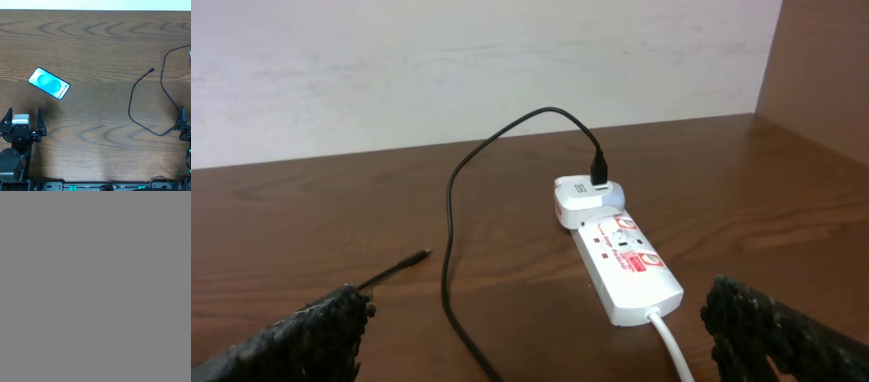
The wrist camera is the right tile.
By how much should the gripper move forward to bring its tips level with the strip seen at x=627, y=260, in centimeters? 18.0 centimeters.
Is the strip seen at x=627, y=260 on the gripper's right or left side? Right.
